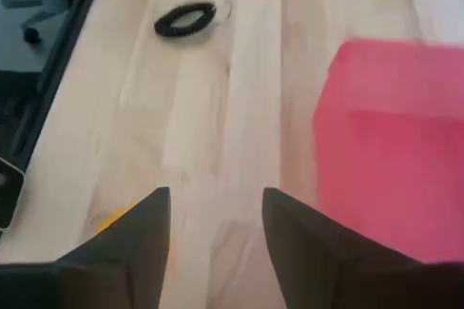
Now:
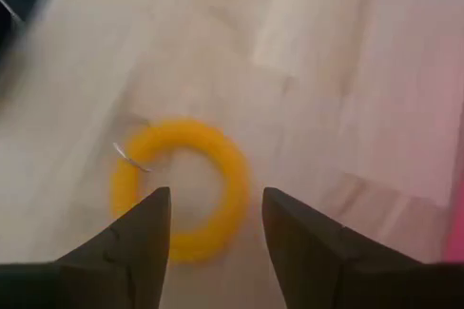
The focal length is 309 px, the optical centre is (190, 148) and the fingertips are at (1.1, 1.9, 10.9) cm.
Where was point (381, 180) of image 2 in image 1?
[242, 220]
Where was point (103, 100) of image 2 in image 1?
[81, 206]
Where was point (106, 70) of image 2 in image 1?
[80, 188]
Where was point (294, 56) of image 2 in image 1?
[185, 158]
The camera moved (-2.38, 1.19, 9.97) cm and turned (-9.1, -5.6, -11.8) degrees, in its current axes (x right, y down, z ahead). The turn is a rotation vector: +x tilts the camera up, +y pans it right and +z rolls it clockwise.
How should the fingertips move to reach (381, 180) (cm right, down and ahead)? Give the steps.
In image 1: (242, 220)
Lens distortion: small
Corrected for the turn = (242, 220) rotated by (9.1, 5.6, 11.8) degrees = (261, 183)
Disparity in x = 261 - 381 = -120 px
Pixels from centre = 261 - 190 = 71 px
Depth = (focal length * move right - pixels from centre * move ahead) / disparity = (309 * (-2.38) - 71 * 9.97) / (-120) = (-735.42 - 707.87) / (-120) = -1443.29 / (-120) = 12.0 cm
Right of the camera = (x - centre x) * depth / focal length = (381 - 190) * 12.0 / 309 = 7.4 cm
Down from the camera = (y - centre y) * depth / focal length = (180 - 148) * 12.0 / 309 = 1.2 cm
Offset = (right, down, depth) - fingertips = (7.4, 1.2, 12.0) - (1.1, 1.9, 10.9) = (6.3, -0.7, 1.1) cm
If I closed now, would that point be between the fingertips? no
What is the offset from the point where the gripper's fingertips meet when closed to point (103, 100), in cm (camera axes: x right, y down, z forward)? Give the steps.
In image 1: (81, 206)
Lens distortion: small
Corrected for the turn = (81, 206) rotated by (9.1, 5.6, 11.8) degrees = (111, 136)
Disparity in y = 136 - 100 = 36 px
Pixels from centre = 136 - 148 = -12 px
Depth = (focal length * move down - pixels from centre * move ahead) / disparity = (309 * 1.19 - (-12) * 9.97) / 36 = (367.71 - (-119.64)) / 36 = 487.35 / 36 = 13.5 cm
Right of the camera = (x - centre x) * depth / focal length = (103 - 190) * 13.5 / 309 = -3.8 cm
Down from the camera = (y - centre y) * depth / focal length = (100 - 148) * 13.5 / 309 = -2.1 cm
Offset = (right, down, depth) - fingertips = (-3.8, -2.1, 13.5) - (1.1, 1.9, 10.9) = (-4.9, -4.0, 2.6) cm
If I closed now, would that point be between the fingertips? no
